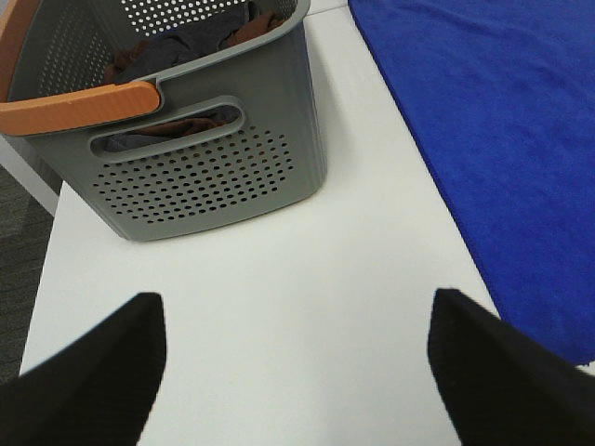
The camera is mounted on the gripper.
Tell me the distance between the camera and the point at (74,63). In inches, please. Around 20.6 inches.
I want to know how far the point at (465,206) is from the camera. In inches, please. The depth is 16.8 inches.
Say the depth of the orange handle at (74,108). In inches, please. Roughly 12.5 inches.
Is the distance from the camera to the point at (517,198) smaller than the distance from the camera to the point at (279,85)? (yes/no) No
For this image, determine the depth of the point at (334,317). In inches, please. It's about 15.1 inches away.
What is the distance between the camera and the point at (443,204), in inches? About 17.0 inches.
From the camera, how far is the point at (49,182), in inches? Its depth is about 24.2 inches.
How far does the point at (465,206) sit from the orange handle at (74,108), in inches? Somewhere around 13.1 inches.
